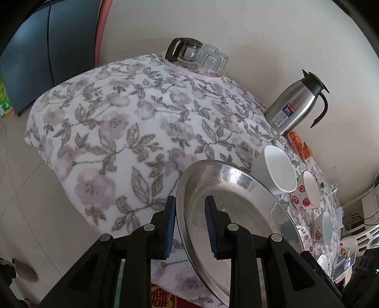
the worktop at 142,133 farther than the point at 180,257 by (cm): 8.2
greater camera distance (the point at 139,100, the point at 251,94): point at 251,94
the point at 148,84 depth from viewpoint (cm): 34.3
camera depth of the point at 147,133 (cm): 26.3
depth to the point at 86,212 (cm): 16.2
